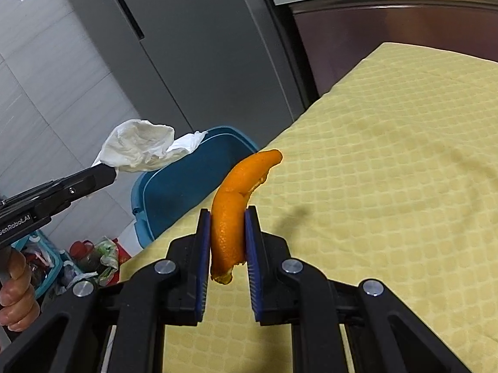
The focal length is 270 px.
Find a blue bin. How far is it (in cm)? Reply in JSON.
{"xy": [164, 194], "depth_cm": 45.4}
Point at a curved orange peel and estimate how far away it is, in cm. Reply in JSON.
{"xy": [248, 175], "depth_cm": 14.1}
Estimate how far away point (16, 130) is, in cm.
95.6
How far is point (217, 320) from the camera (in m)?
0.151
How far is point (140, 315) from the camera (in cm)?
5.8
